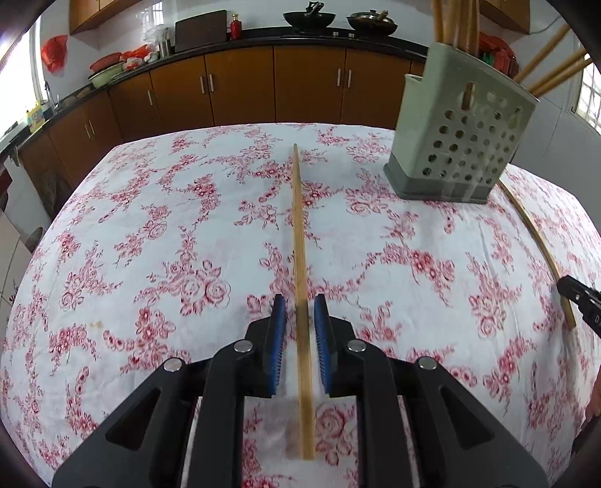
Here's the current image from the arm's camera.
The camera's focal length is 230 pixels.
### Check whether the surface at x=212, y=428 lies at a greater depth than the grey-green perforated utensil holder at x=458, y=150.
No

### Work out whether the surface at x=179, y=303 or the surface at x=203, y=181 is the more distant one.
The surface at x=203, y=181.

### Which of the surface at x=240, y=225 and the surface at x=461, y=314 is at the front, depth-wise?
The closer one is the surface at x=461, y=314.

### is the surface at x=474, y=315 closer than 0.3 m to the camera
Yes

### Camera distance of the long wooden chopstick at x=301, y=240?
The camera is 0.161 m from the long wooden chopstick at x=301, y=240.

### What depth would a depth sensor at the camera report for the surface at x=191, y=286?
0.135 m.

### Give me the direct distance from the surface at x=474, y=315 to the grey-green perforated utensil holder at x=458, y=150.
They're about 0.134 m apart.

